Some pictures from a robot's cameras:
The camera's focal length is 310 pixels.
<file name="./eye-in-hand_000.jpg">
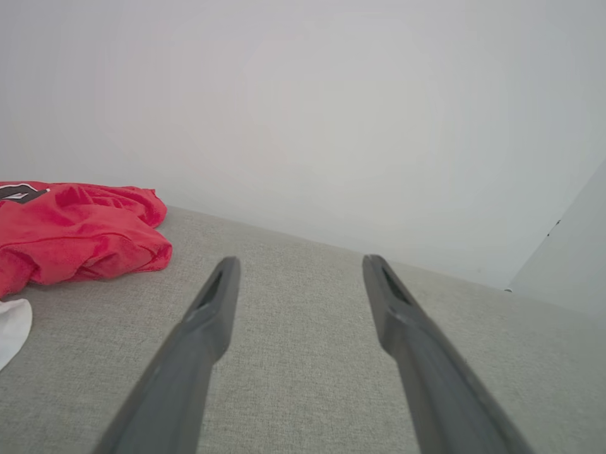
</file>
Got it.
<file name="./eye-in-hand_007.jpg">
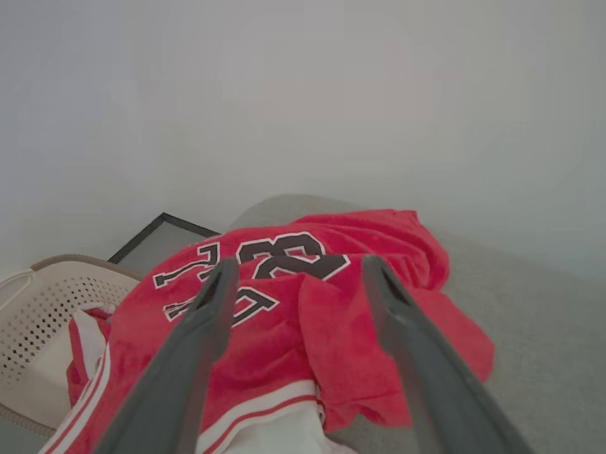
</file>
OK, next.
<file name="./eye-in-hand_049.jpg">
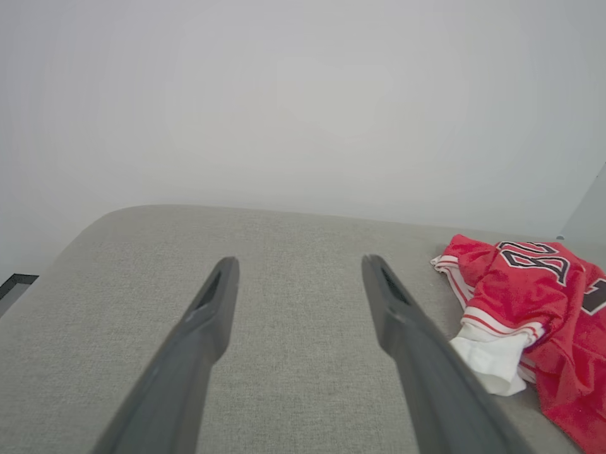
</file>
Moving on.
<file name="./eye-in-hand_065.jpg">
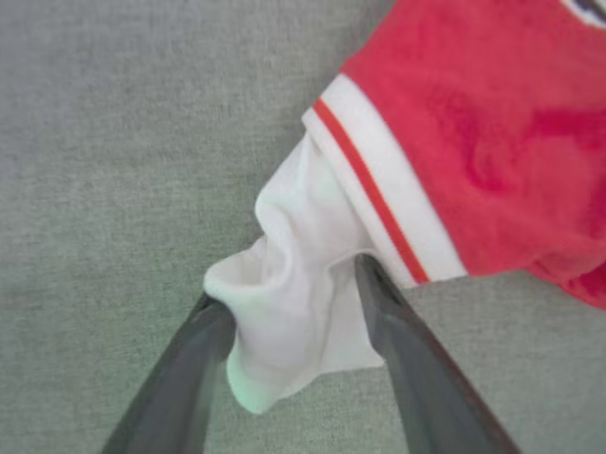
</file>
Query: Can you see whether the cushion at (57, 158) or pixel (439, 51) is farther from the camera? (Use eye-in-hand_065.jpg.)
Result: The cushion at (57, 158)
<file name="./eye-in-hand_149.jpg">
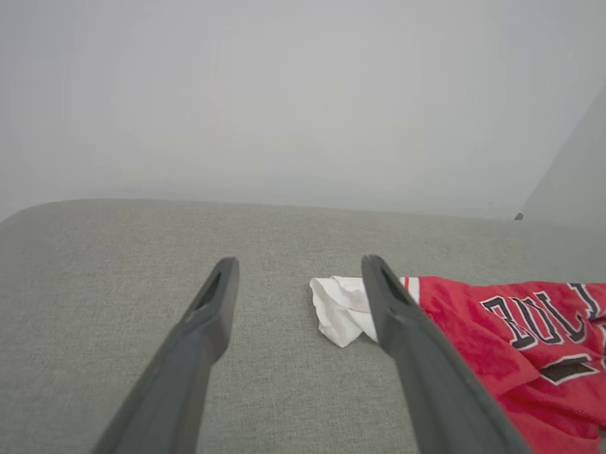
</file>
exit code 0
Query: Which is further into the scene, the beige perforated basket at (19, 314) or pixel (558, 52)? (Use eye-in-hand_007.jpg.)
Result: The beige perforated basket at (19, 314)
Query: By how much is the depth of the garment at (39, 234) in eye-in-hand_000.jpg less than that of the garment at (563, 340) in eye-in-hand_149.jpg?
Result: 3.5 cm
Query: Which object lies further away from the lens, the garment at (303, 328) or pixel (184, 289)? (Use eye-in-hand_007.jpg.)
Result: Pixel (184, 289)
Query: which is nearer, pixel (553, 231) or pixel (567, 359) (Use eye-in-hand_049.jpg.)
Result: Pixel (567, 359)
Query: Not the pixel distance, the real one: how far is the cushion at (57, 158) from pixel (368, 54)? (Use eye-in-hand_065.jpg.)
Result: 10.9 cm
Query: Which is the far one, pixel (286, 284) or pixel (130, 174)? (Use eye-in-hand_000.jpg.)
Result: Pixel (130, 174)
